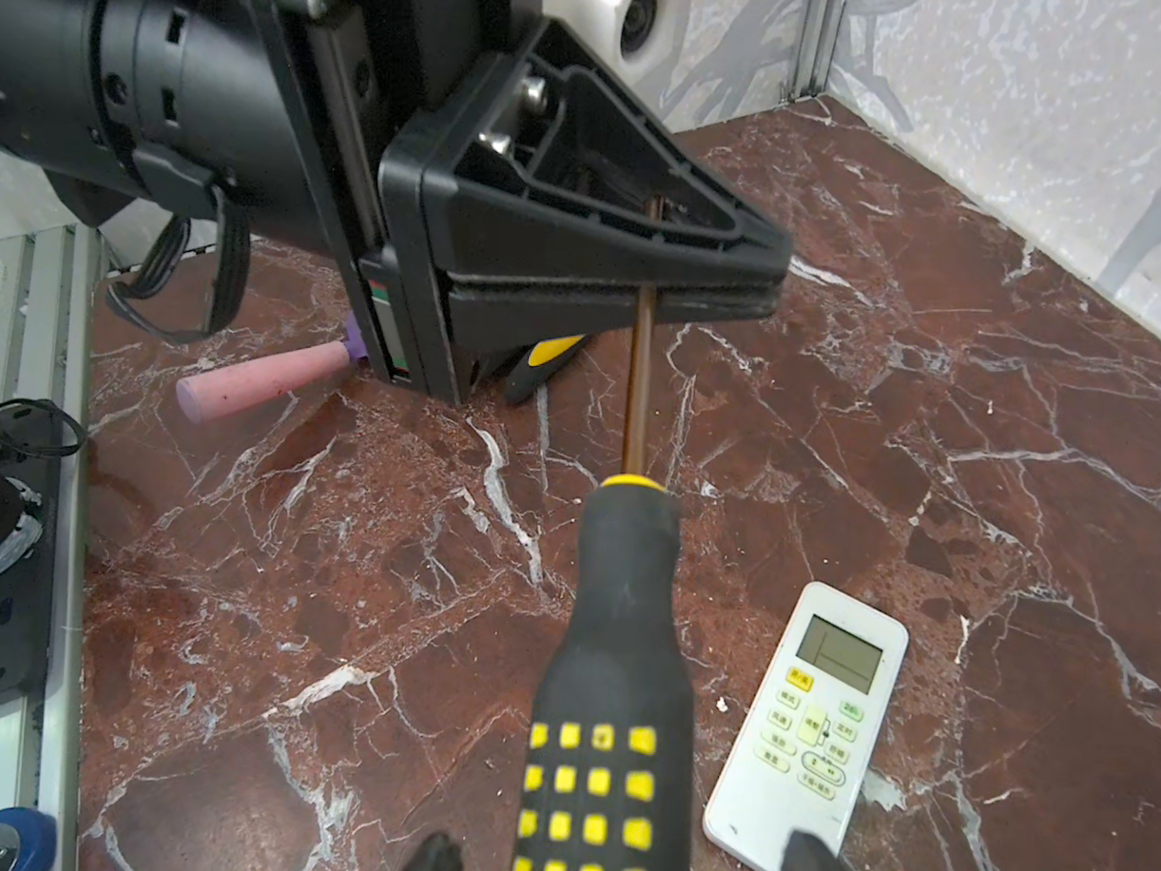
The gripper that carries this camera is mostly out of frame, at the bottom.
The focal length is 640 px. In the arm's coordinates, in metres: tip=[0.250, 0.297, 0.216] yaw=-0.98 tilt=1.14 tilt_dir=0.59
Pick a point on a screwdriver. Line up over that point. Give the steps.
Screwdriver: pixel (606, 673)
Where the gripper would land: (605, 863)
Gap right in the picture: about 0.001 m
Gap up in the picture: about 0.021 m
Picture right, in the arm's axes = (cos(yaw), sin(yaw)) = (cos(-0.98), sin(-0.98)) = (0.557, -0.830)
Picture up, in the arm's axes = (-sin(yaw), cos(yaw)) = (0.830, 0.557)
Move = gap right * picture right + gap up * picture up = 0.001 * (0.557, -0.830) + 0.021 * (0.830, 0.557) = (0.018, 0.011) m
Goal = tip + move = (0.250, 0.297) + (0.018, 0.011) = (0.268, 0.308) m
Distance to move = sqrt(0.018^2 + 0.011^2) = 0.021 m
Lined up before the move (within 0.02 m)? 0.021 >= 0.02, so no
